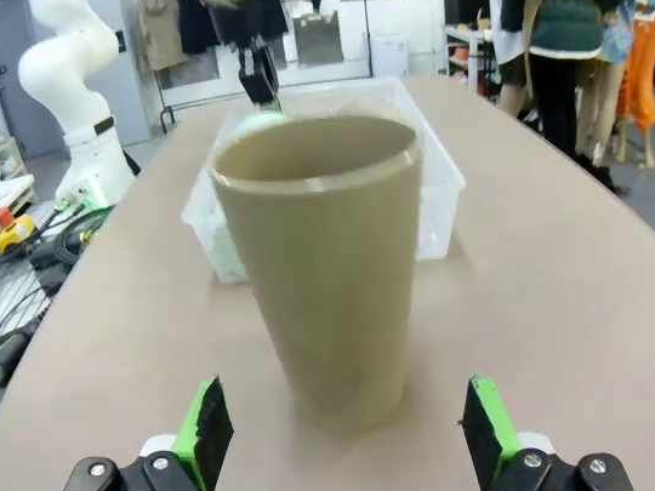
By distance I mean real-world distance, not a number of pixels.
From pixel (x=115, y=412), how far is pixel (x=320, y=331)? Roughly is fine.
18 centimeters

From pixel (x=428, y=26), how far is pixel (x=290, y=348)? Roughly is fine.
402 centimeters

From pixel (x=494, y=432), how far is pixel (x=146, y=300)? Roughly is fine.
33 centimeters

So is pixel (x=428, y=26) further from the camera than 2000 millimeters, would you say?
yes

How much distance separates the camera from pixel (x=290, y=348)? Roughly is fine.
20 centimeters

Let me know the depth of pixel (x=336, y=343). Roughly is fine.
18 centimeters

